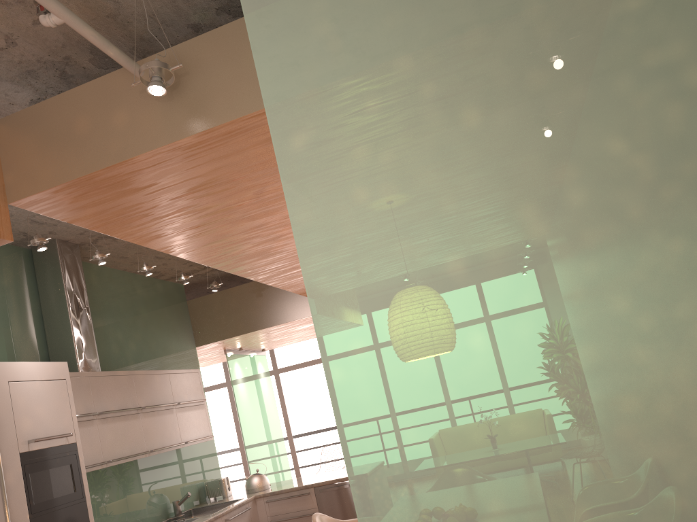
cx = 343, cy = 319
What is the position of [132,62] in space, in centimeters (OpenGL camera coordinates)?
(-86, 104, -244)

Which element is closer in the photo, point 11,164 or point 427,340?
point 427,340

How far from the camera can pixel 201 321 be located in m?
7.12

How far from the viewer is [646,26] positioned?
1003 mm

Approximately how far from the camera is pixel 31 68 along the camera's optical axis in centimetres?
274

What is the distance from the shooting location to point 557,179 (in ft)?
3.36

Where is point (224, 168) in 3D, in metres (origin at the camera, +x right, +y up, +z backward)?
(-0.56, 0.71, -2.82)

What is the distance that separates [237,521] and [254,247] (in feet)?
9.10

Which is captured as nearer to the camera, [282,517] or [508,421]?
[508,421]

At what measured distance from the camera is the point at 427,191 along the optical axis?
1085 mm

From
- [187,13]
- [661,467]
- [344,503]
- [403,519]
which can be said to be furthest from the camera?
[344,503]

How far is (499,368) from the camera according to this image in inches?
40.5

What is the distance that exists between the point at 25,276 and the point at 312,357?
692cm

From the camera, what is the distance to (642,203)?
987 millimetres

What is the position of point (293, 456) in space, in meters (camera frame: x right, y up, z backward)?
(-0.97, -2.59, -11.32)

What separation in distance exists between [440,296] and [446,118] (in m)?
0.32

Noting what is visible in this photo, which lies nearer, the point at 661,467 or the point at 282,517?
the point at 661,467

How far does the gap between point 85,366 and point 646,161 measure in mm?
4605

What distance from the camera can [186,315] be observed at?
23.3 feet

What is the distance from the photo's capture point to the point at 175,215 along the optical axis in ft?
10.7

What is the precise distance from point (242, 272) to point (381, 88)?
3.79m

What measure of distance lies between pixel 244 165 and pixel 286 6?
1.69 meters

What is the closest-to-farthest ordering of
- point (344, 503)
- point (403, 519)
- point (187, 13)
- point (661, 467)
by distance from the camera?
point (661, 467) < point (403, 519) < point (187, 13) < point (344, 503)
